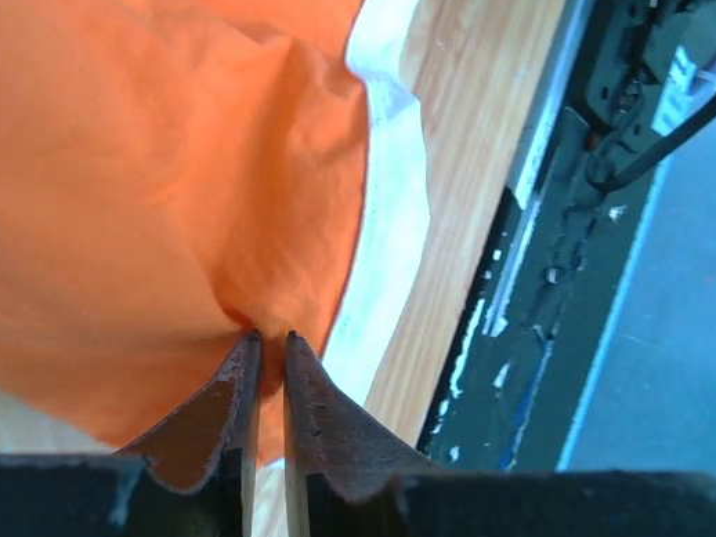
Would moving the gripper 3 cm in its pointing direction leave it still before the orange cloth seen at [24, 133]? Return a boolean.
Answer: false
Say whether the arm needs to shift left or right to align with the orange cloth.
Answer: Easy: left.
